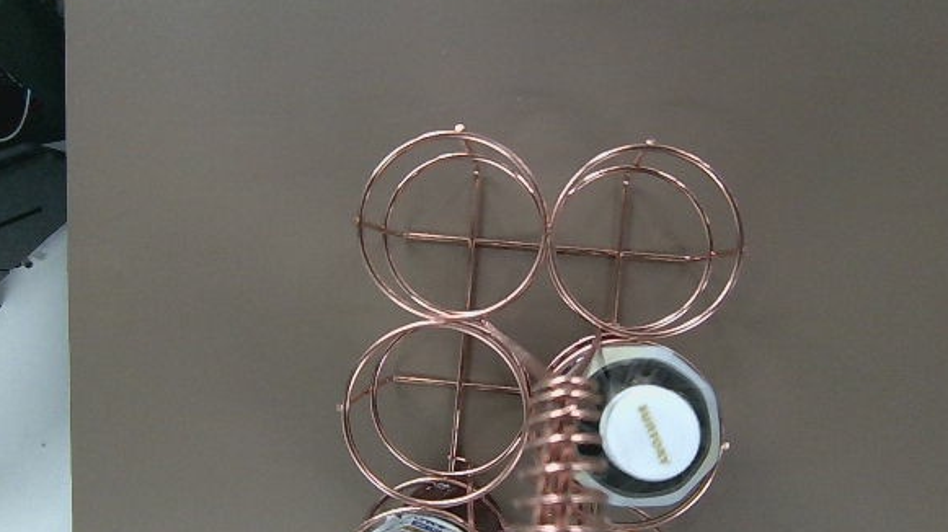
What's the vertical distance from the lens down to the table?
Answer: ~46.1 cm
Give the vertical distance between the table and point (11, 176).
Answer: ~1.5 cm
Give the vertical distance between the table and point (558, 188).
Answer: ~0.0 cm
